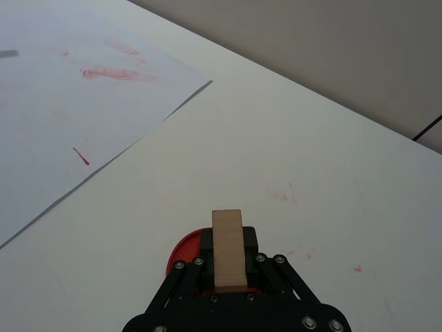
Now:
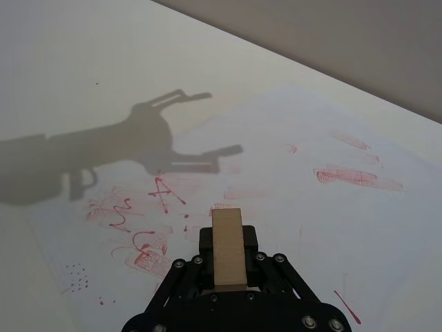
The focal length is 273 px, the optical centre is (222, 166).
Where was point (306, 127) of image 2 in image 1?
[82, 37]
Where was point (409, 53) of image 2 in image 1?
out of view
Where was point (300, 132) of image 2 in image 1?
[75, 40]
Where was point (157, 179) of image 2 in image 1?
out of view
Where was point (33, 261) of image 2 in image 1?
out of view
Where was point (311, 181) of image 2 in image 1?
[76, 78]
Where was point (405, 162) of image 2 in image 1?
[167, 64]
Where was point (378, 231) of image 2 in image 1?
[129, 110]
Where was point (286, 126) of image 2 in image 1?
[62, 35]
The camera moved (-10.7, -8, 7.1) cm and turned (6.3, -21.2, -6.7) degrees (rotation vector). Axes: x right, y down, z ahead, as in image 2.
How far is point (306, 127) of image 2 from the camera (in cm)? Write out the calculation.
In image 1: (82, 37)
Lens distortion: small
Without the rotation = (82, 37) rotated by (-6.3, 21.2, 6.7) degrees = (208, 75)
Shift in x = 208 − 306 = -98 px
Pixels from centre = 208 − 222 = -14 px
Depth = (focal length × move right − pixels from centre × move ahead) / shift = (273 × (-10.7) − (-14) × 7.1) / (-98) = (-2921.1 − (-99.4)) / (-98) = -2821.7 / (-98) = 28.8 cm
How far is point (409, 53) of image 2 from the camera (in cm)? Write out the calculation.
In image 1: out of view, so can't triangulate
Depth by eye ≈ 29.2 cm
